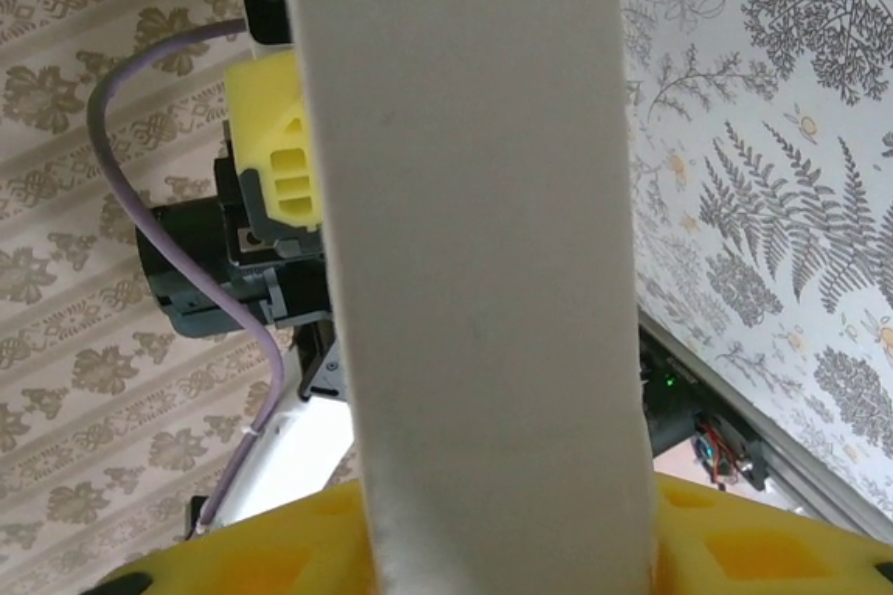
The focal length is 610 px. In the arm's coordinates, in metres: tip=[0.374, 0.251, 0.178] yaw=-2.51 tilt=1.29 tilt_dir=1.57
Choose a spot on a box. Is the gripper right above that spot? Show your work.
Box: pixel (483, 238)
Spot straight below the gripper: right of the picture
Error right in the picture ~ -0.027 m
Error up in the picture ~ 0.047 m
Picture right, in the arm's axes = (cos(yaw), sin(yaw)) = (cos(-2.51), sin(-2.51)) = (-0.807, -0.590)
Picture up, in the arm's axes = (-sin(yaw), cos(yaw)) = (0.590, -0.807)
Move = error right * picture right + error up * picture up = -0.027 * (-0.807, -0.590) + 0.047 * (0.590, -0.807) = (0.050, -0.022) m
Target = tip + move = (0.374, 0.251) + (0.050, -0.022) = (0.424, 0.229) m
Distance to move = sqrt(0.050**2 + (-0.022)**2) = 0.055 m
Lined up (within 0.02 m)? 0.055 >= 0.02, so no
